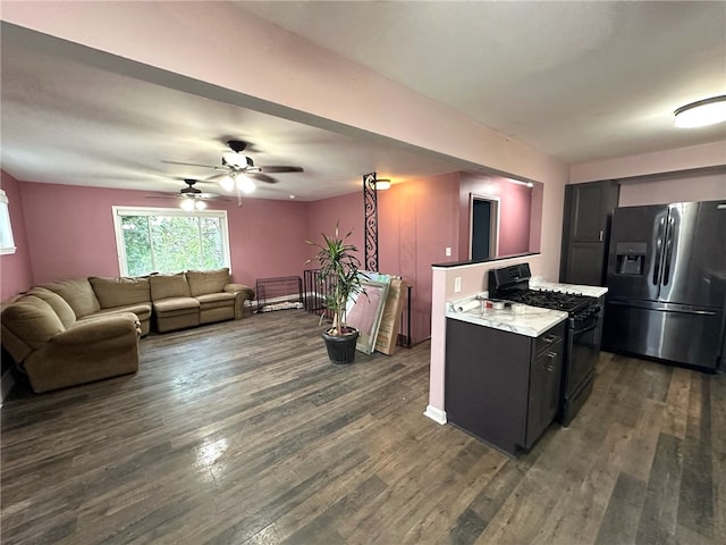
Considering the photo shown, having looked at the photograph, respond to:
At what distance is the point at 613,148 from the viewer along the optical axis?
328cm

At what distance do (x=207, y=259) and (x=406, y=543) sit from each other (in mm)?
6105

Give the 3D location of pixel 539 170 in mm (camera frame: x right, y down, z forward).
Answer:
(2054, -1182, 3395)

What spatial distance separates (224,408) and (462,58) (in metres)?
3.21

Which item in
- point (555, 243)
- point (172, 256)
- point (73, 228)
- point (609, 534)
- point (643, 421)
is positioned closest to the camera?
point (609, 534)

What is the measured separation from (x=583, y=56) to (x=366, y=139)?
1.26 metres

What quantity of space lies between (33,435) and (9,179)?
3545mm

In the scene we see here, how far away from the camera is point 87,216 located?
4.79 metres

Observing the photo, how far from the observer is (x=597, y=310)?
2.53m

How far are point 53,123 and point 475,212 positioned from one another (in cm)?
556

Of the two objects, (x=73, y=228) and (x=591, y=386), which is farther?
(x=73, y=228)

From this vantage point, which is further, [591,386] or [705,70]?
[591,386]

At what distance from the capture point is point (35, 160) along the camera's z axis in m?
3.24

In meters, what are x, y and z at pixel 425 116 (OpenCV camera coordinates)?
(0.45, -1.11, 2.08)

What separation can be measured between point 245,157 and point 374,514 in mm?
3020

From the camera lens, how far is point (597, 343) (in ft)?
8.79

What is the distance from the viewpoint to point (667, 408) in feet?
8.23

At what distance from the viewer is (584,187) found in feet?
12.6

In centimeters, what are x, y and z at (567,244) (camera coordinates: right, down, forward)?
(283, -38, 403)

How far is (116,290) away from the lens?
4750mm

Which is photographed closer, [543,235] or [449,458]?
[449,458]

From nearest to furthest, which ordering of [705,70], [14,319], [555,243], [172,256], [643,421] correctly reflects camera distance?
1. [705,70]
2. [643,421]
3. [14,319]
4. [555,243]
5. [172,256]

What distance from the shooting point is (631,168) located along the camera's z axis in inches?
142
